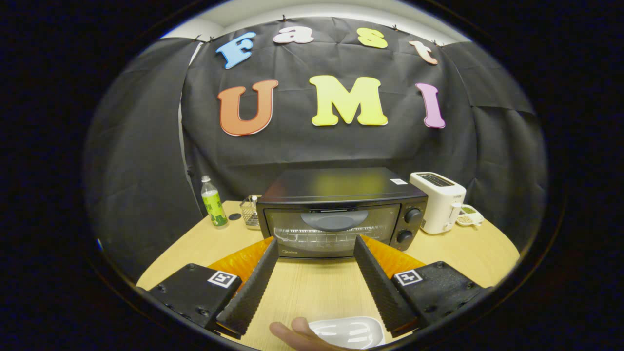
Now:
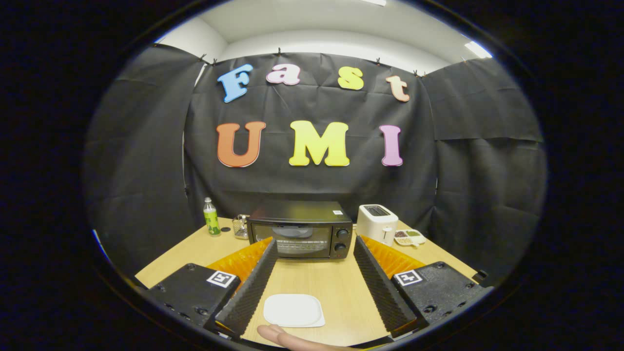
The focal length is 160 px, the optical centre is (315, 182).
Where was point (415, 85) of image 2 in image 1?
[438, 52]
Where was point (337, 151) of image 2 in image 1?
[371, 108]
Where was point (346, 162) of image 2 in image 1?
[384, 120]
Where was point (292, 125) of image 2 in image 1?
[312, 80]
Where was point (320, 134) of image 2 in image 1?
[348, 89]
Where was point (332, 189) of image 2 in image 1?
[369, 154]
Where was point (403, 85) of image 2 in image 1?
[428, 50]
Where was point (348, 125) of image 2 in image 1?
[380, 81]
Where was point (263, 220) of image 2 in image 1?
[285, 202]
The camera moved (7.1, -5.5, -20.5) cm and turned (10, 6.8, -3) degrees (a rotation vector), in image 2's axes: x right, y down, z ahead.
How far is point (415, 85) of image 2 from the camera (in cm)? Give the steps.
Same point in image 1: (438, 52)
Lens distortion: too large to triangulate
Depth ≈ 95.8 cm
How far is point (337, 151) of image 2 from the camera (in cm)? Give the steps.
Same point in image 1: (371, 108)
Lens distortion: too large to triangulate
Depth ≈ 95.1 cm
